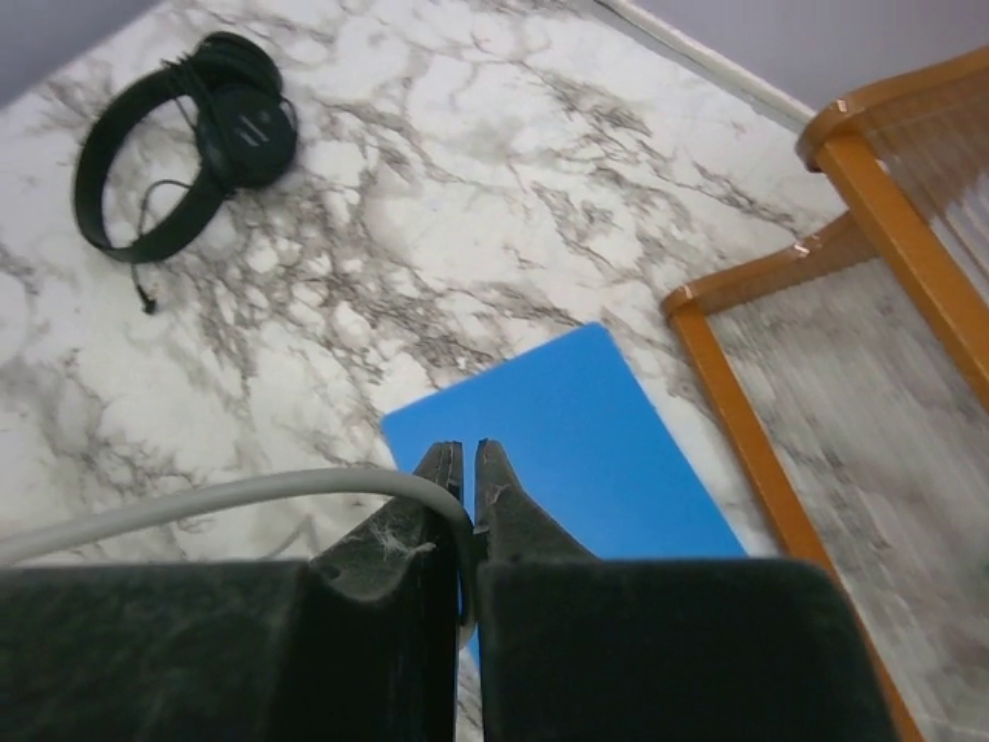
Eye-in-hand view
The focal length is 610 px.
**Question:** I want a half-size crop that excludes the black headphones. Which half do I discard, right or left?
**Answer:** left

**Question:** Swiping the black headphones away from the gripper: left or right, from the camera's view?
**Answer:** left

